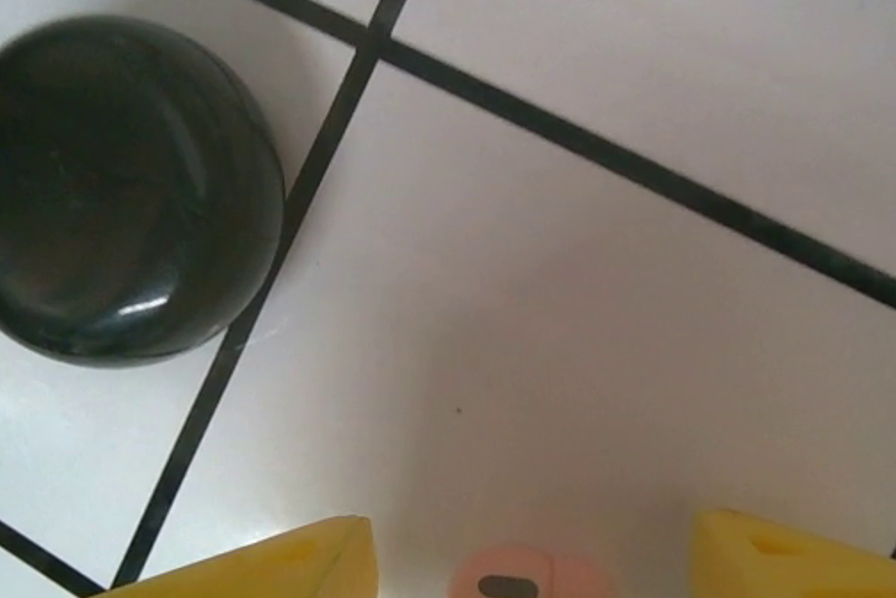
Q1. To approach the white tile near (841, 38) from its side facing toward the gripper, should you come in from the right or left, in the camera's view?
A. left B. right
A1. A

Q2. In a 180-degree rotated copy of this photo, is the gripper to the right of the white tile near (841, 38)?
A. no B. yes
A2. B

